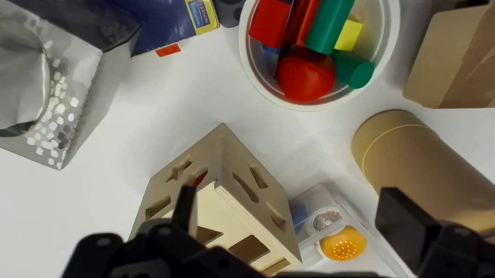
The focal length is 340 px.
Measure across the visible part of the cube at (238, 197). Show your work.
Physical size ≈ 19.1 cm
Edge pixels: (155, 174), (289, 212)
Apparent size = √((289 − 155)² + (212 − 174)²) = 139 px
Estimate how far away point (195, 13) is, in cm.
33.3
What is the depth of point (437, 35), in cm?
32.8
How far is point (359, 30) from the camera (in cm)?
34.4
